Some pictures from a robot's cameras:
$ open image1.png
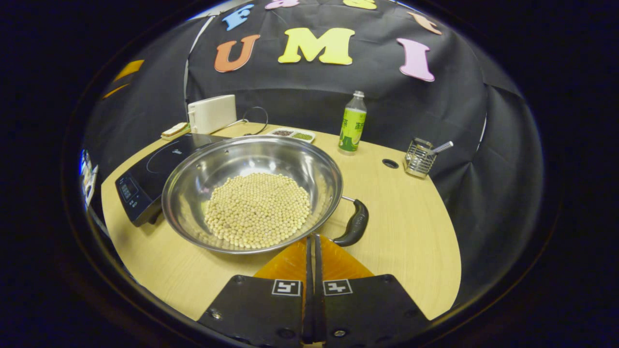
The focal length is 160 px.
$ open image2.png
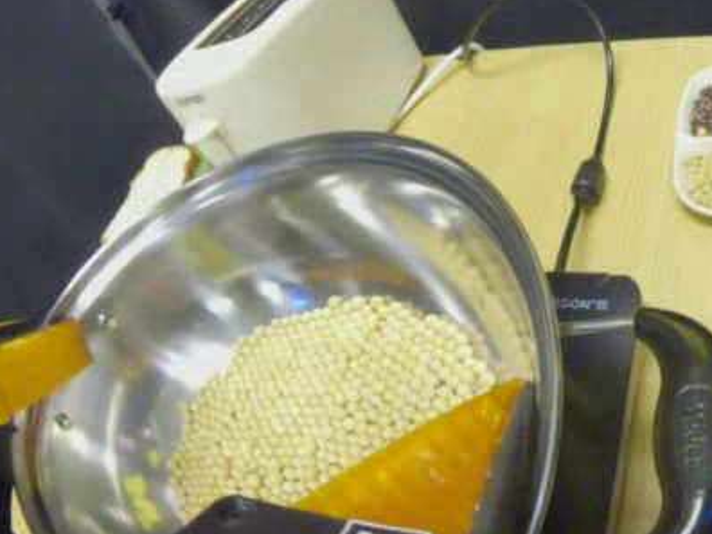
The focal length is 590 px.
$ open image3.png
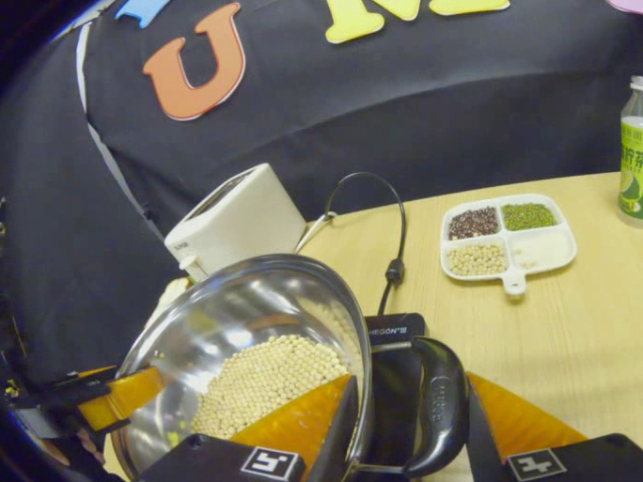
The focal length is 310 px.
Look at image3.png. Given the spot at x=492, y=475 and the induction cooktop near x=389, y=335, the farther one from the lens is the induction cooktop near x=389, y=335.
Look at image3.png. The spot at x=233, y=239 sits 0.389 metres from the camera.
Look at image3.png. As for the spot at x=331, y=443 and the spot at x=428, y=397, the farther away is the spot at x=428, y=397.
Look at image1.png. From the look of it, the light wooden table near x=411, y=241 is 0.202 metres from the camera.
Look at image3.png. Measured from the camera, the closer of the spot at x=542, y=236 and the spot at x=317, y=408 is the spot at x=317, y=408.
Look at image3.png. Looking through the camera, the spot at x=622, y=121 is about 0.175 metres away.
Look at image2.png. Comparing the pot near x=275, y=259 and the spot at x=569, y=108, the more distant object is the spot at x=569, y=108.
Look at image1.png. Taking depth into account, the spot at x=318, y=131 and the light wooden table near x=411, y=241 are 0.645 metres apart.
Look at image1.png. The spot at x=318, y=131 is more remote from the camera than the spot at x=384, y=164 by 0.274 metres.
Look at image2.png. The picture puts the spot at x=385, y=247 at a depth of 0.247 metres.
